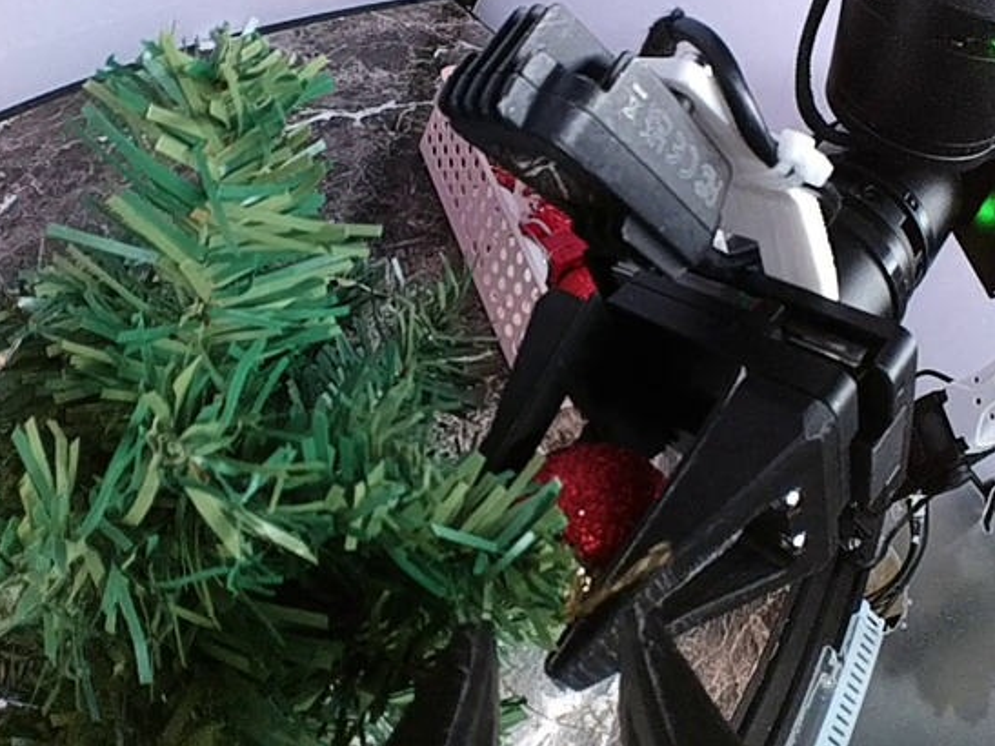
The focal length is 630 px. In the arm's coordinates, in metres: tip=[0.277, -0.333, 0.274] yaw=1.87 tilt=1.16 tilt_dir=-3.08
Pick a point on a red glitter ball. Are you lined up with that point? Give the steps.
Red glitter ball: at (610, 483)
Going straight down, the gripper lands at: (324, 696)
Offset right in the image ≈ 0.027 m
Offset up in the image ≈ 0.044 m
Image right, in the arm's axes = (cos(yaw), sin(yaw)) = (cos(1.87), sin(1.87)) = (-0.295, 0.956)
Image up, in the arm's axes = (-sin(yaw), cos(yaw)) = (-0.956, -0.295)
Move = offset right · image right + offset up · image up = 0.027 · (-0.295, 0.956) + 0.044 · (-0.956, -0.295) = (-0.050, 0.013) m
Goal = tip + move = (0.277, -0.333) + (-0.050, 0.013) = (0.227, -0.320) m
Distance to move = √((-0.050)² + 0.013²) = 0.052 m
Lined up (within 0.02 m)? 0.052 ≥ 0.02, so no
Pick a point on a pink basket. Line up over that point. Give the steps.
Pink basket: at (510, 273)
Going straight down, the gripper lands at: (324, 696)
Offset right in the image ≈ 0.076 m
Offset up in the image ≈ 0.280 m
Image right, in the arm's axes = (cos(yaw), sin(yaw)) = (cos(1.87), sin(1.87)) = (-0.295, 0.956)
Image up, in the arm's axes = (-sin(yaw), cos(yaw)) = (-0.956, -0.295)
Move = offset right · image right + offset up · image up = 0.076 · (-0.295, 0.956) + 0.280 · (-0.956, -0.295) = (-0.290, -0.010) m
Goal = tip + move = (0.277, -0.333) + (-0.290, -0.010) = (-0.013, -0.343) m
Distance to move = √((-0.290)² + (-0.010)²) = 0.290 m
Lined up already (within 0.02 m)? 0.290 ≥ 0.02, so no
